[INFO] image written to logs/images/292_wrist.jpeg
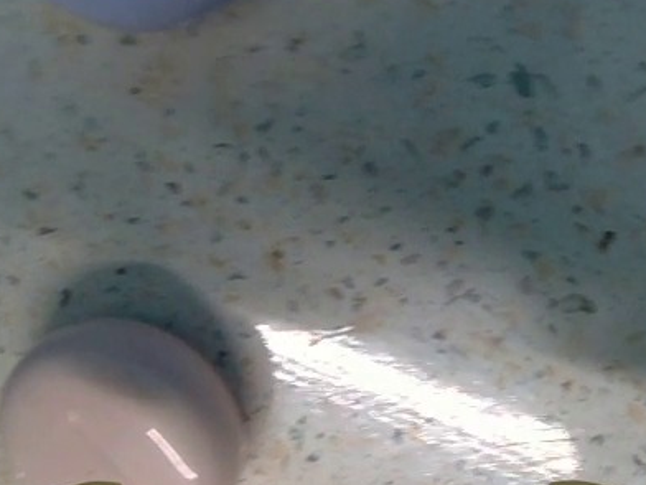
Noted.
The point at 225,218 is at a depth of 12.0 cm.
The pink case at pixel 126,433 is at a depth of 11.3 cm.
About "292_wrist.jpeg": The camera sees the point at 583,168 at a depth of 10.4 cm.
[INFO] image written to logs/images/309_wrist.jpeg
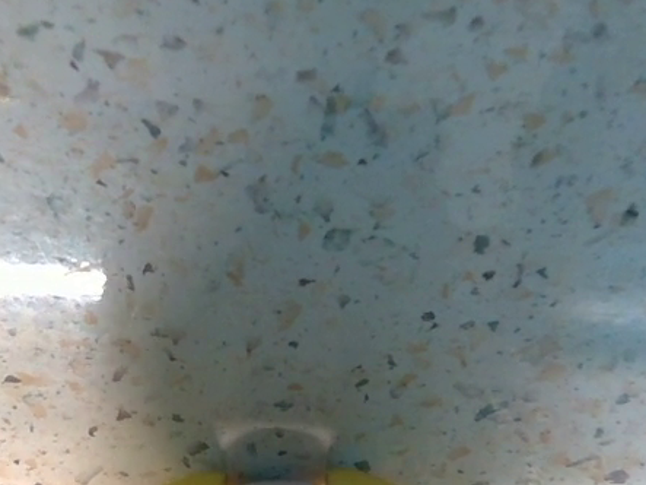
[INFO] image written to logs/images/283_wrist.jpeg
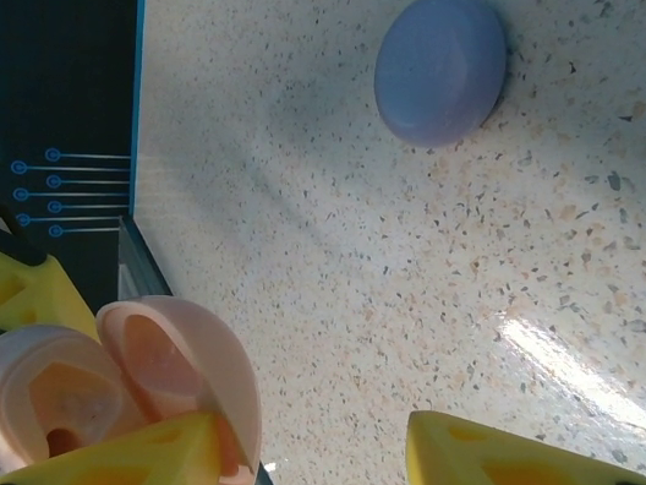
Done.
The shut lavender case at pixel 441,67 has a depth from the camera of 15.0 cm.
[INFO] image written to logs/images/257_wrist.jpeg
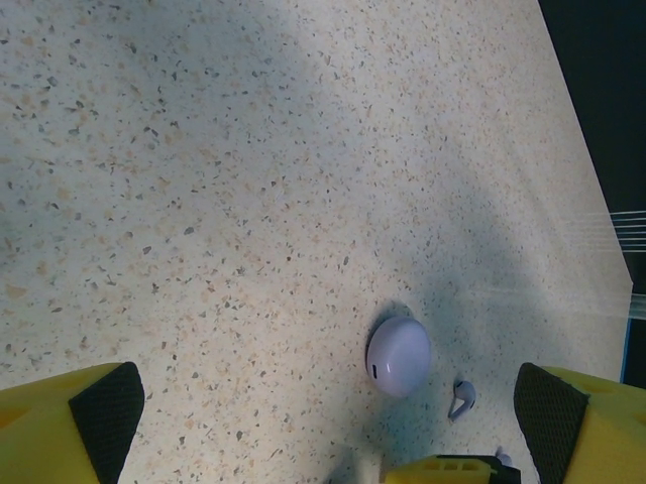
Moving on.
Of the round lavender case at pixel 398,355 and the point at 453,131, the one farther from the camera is the point at 453,131.
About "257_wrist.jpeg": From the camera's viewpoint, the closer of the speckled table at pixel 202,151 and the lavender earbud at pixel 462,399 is the speckled table.
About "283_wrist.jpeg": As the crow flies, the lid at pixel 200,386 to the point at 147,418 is 1.7 cm.
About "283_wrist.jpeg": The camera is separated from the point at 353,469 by 23.5 cm.
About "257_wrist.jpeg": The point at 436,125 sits 29.3 cm from the camera.
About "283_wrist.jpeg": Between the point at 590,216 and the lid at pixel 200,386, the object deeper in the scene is the point at 590,216.
